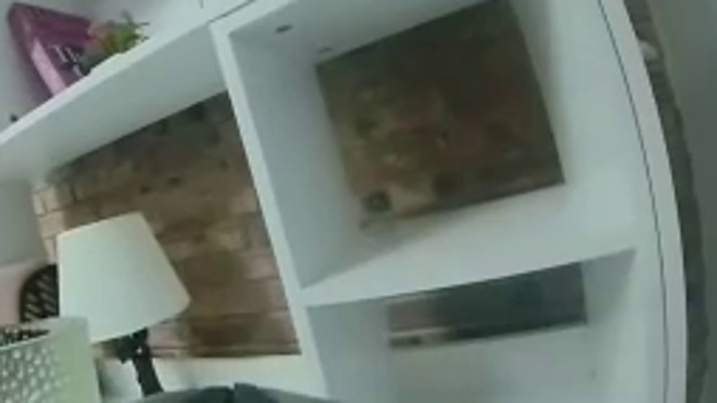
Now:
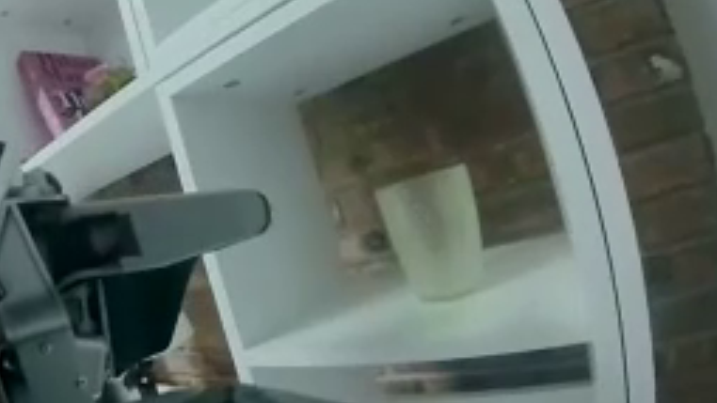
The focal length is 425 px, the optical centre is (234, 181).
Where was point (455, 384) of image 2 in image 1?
[456, 335]
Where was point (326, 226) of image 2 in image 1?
[342, 181]
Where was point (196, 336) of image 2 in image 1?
[190, 308]
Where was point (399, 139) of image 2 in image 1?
[403, 104]
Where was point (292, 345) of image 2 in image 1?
[351, 280]
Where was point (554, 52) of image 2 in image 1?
[604, 7]
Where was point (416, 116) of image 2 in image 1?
[421, 83]
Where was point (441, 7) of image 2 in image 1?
out of view
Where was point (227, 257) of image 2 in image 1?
[282, 197]
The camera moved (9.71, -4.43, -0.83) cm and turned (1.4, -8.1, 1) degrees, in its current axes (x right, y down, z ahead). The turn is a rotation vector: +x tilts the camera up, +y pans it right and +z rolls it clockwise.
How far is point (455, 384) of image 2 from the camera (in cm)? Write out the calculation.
In image 1: (456, 335)
Lens distortion: too large to triangulate
Estimated depth ≈ 51.5 cm
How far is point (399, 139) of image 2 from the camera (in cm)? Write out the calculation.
In image 1: (403, 104)
Lens distortion: too large to triangulate
Estimated depth ≈ 54.7 cm
